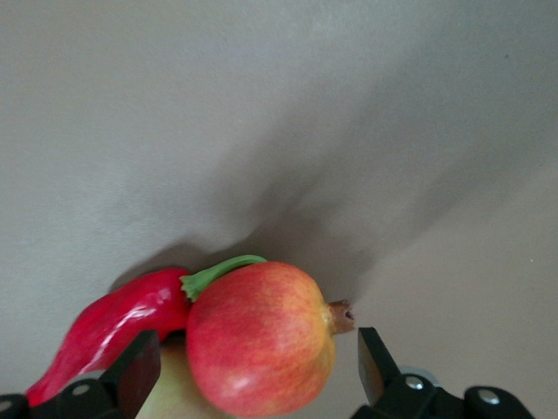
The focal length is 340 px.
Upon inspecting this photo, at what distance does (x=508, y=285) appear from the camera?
0.699 ft

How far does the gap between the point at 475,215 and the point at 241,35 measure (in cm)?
16.5

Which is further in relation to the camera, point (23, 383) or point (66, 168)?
point (23, 383)

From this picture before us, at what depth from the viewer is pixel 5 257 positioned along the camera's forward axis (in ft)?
0.668

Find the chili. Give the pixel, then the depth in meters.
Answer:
(114, 327), 0.178 meters

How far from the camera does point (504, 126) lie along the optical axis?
0.183 meters

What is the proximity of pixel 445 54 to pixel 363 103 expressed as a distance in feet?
0.156

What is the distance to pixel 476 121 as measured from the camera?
0.596 ft

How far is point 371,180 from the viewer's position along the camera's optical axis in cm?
19.1

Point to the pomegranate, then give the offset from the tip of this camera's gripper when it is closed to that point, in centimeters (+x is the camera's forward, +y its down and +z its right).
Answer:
(261,336), offset (-1.5, -0.4, 0.2)

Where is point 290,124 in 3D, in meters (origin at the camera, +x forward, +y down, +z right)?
(0.181, -0.046, 0.005)

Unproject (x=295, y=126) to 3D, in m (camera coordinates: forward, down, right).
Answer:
(0.181, -0.046, 0.008)

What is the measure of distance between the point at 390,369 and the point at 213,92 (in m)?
0.150

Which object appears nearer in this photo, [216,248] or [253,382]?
[253,382]

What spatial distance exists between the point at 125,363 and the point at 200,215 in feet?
0.307

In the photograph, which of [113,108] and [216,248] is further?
[216,248]

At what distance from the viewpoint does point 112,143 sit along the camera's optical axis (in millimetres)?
183

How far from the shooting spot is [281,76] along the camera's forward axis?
17.4 cm

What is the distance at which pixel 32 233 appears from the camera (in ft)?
0.653
